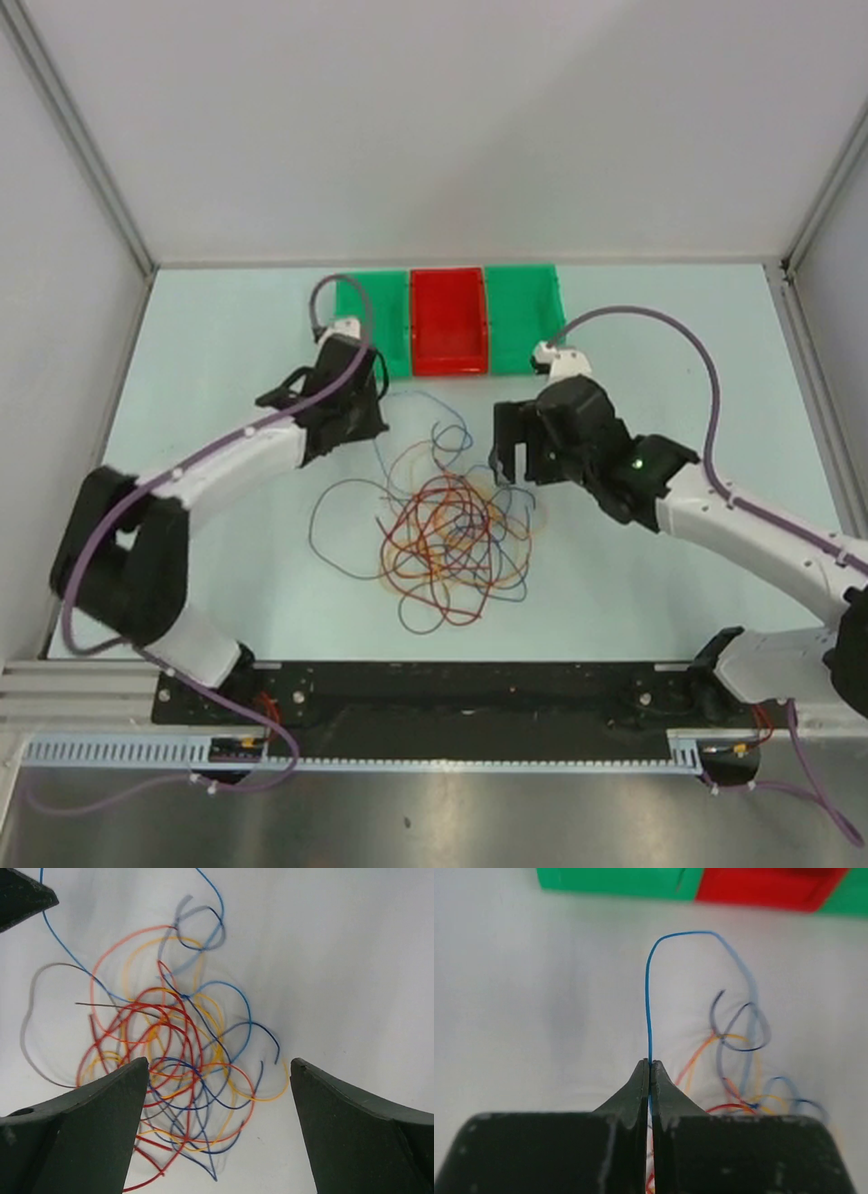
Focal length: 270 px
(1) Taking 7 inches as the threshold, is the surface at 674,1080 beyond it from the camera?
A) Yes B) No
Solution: A) Yes
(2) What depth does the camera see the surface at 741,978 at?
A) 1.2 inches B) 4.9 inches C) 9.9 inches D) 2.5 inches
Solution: C) 9.9 inches
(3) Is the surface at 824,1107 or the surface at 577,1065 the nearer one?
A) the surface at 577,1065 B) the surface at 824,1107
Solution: A) the surface at 577,1065
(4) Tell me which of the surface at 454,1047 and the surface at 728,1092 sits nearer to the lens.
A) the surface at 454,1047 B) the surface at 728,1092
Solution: A) the surface at 454,1047
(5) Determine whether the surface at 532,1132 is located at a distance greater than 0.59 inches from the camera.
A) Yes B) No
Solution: A) Yes
